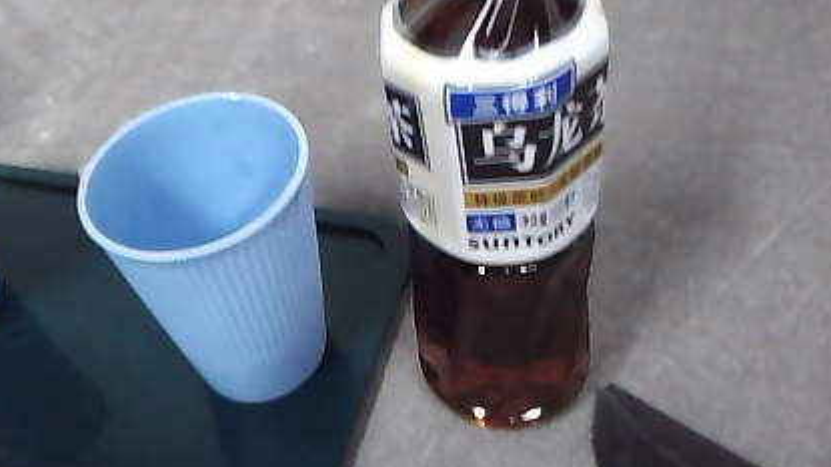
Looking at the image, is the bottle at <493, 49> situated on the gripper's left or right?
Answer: Hmm, right.
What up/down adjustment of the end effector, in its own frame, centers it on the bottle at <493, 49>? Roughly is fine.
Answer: You'd move 3 cm up.
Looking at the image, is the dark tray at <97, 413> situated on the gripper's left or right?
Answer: Hmm, left.
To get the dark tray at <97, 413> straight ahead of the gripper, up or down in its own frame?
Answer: Shift down.
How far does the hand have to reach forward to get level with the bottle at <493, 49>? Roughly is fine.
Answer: Approximately 12 cm.
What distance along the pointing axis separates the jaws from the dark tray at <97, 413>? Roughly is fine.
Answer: About 21 cm along the axis.
